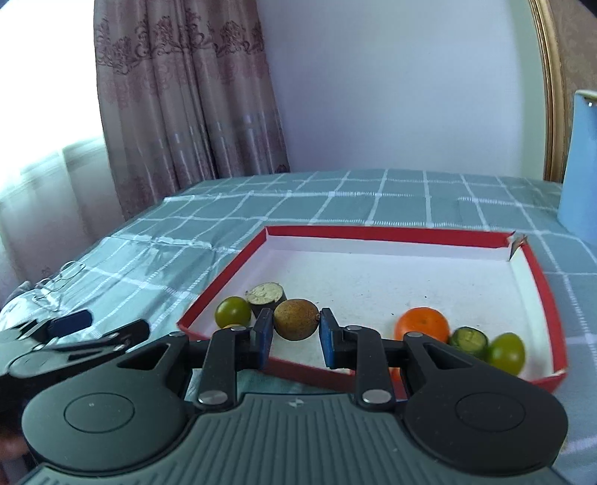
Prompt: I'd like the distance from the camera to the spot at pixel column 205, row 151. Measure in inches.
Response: Approximately 41.4 inches.

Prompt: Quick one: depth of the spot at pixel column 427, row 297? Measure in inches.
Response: Approximately 9.6 inches.

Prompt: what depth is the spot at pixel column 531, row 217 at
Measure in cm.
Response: Approximately 33.1 centimetres.

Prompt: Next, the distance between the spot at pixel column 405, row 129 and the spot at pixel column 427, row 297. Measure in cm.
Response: Approximately 95.5 centimetres.

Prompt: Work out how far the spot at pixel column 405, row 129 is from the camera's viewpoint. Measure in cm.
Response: Approximately 98.0 centimetres.

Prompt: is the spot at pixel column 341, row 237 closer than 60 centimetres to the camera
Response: Yes.

